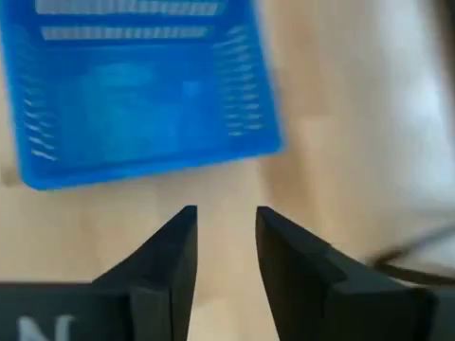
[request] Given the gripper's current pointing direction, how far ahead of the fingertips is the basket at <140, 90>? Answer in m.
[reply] 0.140
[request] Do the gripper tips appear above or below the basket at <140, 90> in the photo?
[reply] below
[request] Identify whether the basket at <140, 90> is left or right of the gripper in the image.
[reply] left
